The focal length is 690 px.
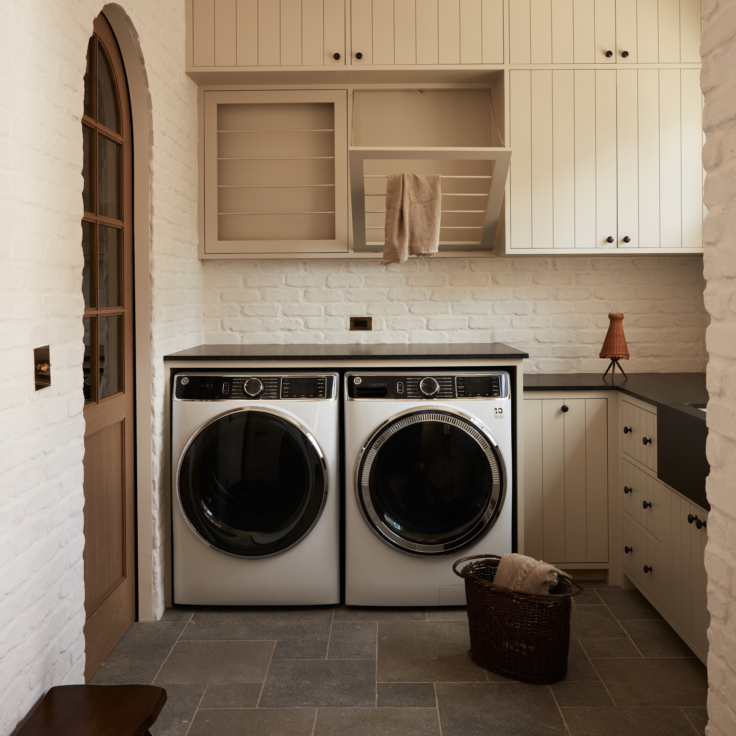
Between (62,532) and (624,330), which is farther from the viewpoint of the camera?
(624,330)

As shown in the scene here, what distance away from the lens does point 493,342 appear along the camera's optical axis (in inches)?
128

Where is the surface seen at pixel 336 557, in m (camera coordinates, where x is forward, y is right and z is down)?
(2.62, -0.12, 0.72)

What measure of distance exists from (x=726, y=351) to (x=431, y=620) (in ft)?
5.39

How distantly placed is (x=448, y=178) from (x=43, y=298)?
1971 mm

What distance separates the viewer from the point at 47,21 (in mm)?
1629

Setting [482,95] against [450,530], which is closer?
[450,530]

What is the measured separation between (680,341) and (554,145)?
1.13 m

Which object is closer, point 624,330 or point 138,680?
point 138,680

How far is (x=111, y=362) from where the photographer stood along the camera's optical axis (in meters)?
2.33

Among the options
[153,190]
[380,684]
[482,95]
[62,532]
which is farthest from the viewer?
[482,95]

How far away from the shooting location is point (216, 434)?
258cm

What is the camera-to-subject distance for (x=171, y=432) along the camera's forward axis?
2.62 m

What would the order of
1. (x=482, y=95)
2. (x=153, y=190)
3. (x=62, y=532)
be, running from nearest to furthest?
(x=62, y=532) < (x=153, y=190) < (x=482, y=95)

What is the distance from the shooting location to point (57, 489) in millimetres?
1725

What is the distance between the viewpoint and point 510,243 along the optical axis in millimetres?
2930

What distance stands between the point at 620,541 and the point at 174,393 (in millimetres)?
1864

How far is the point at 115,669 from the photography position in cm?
217

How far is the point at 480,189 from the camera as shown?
10.3ft

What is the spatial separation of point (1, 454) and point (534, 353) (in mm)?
2405

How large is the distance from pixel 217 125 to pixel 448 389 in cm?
164

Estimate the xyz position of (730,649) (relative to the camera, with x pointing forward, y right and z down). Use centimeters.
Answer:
(130, 69, 53)

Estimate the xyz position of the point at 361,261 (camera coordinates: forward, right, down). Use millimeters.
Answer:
(3247, -31, -506)
